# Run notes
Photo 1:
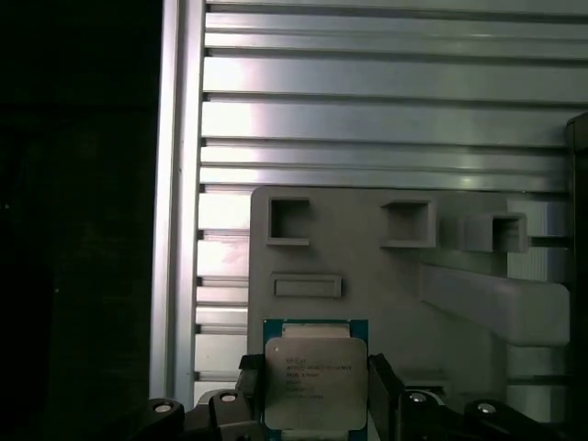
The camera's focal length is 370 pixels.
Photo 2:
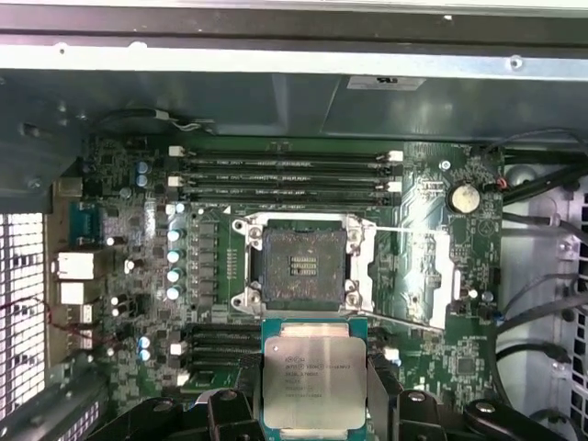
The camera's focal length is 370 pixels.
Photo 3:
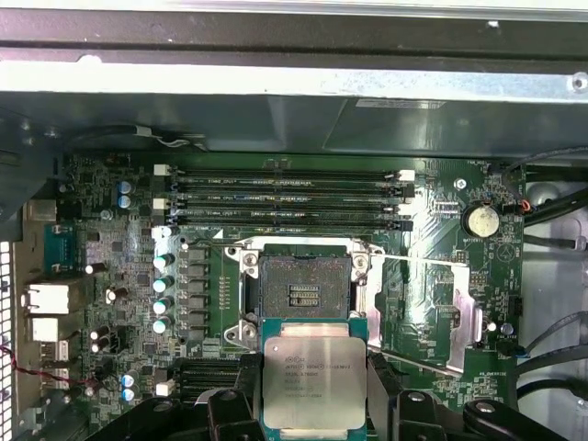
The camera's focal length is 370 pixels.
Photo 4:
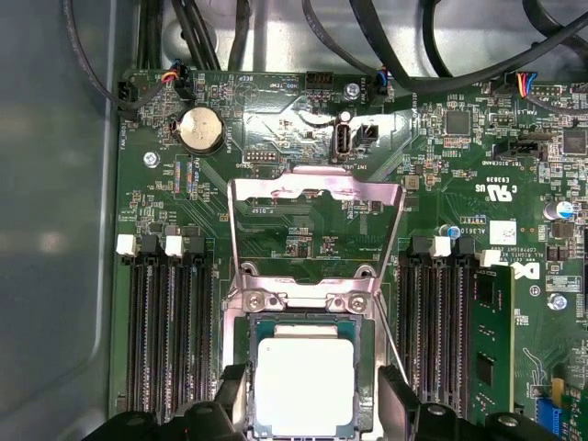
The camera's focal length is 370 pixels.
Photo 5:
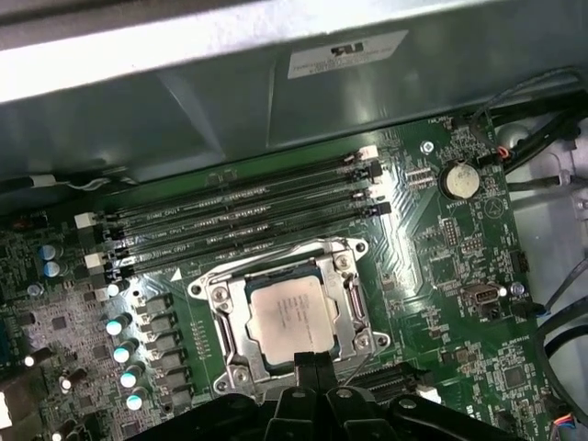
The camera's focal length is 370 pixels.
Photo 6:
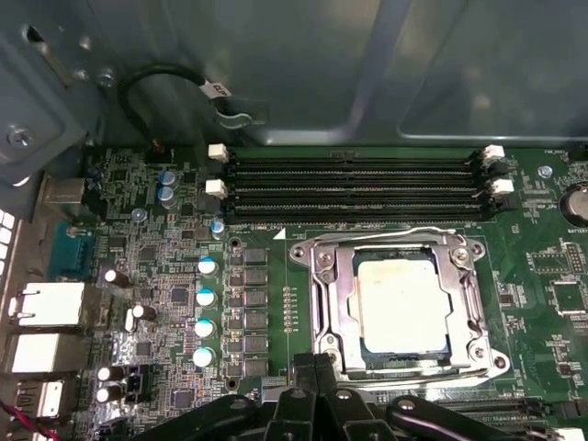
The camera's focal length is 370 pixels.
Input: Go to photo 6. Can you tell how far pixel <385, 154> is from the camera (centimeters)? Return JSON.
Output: {"answer_cm": 20.7}
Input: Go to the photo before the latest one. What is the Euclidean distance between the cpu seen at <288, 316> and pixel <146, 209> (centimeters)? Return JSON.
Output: {"answer_cm": 9.6}
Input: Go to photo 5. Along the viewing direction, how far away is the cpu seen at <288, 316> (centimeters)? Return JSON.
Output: {"answer_cm": 19.7}
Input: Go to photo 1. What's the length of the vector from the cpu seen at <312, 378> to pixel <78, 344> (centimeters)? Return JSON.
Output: {"answer_cm": 121.2}
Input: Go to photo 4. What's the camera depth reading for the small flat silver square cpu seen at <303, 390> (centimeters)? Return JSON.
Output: {"answer_cm": 16.2}
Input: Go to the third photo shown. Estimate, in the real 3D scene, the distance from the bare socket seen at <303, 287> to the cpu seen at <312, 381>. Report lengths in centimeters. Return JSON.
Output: {"answer_cm": 8.9}
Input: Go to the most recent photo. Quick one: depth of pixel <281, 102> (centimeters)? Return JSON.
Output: {"answer_cm": 17.9}
